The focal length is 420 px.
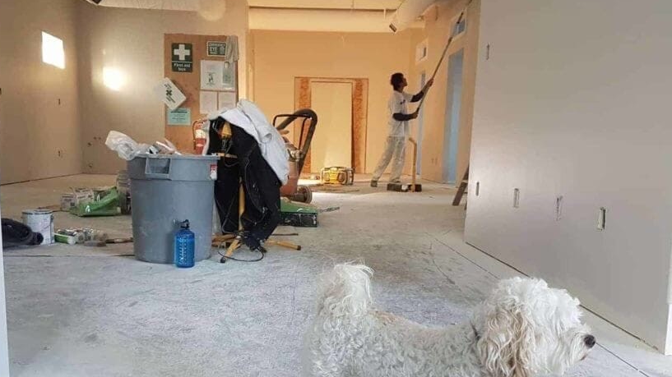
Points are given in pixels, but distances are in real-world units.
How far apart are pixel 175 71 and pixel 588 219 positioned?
7.38 m

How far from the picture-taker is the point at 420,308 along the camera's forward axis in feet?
6.70

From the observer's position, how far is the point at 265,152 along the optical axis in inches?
103

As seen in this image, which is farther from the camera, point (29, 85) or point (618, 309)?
point (29, 85)

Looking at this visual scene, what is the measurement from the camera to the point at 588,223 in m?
2.06

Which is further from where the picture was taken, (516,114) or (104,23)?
(104,23)

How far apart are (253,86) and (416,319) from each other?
29.3 feet

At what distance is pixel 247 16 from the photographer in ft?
25.5

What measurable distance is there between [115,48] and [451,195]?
22.0 feet

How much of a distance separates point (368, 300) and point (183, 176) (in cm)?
168

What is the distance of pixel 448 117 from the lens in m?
7.86

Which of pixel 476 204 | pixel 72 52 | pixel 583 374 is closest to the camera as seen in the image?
pixel 583 374

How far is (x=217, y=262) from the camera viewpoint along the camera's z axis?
2679 mm

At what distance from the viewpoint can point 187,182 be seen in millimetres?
2465

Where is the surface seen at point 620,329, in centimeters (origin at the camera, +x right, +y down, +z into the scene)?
(120, 60, 187)

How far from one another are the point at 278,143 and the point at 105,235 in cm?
163

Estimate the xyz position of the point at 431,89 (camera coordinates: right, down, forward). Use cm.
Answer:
(192, -202, 863)

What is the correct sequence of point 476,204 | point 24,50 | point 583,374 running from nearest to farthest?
point 583,374, point 476,204, point 24,50

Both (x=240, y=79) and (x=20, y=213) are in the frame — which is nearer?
(x=20, y=213)

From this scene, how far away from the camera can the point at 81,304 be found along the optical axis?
195cm

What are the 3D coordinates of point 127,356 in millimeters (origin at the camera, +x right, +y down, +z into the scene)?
(-760, 612, 1520)

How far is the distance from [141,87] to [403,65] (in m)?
5.90

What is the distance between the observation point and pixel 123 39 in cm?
781
